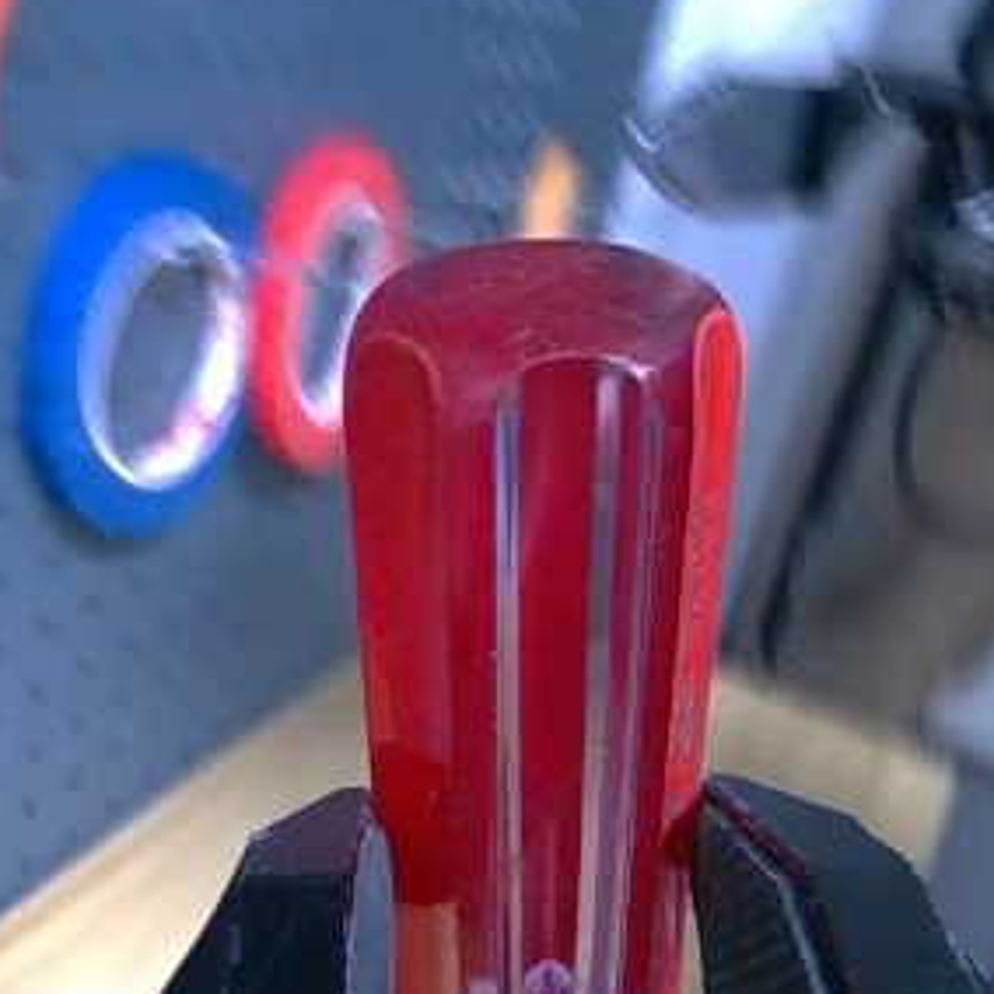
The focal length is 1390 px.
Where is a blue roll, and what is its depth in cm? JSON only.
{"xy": [152, 215], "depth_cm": 38.5}
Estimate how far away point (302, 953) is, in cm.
7.8
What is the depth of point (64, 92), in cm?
34.6
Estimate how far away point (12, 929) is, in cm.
47.4
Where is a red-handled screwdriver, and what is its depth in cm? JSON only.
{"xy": [540, 390], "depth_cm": 8.7}
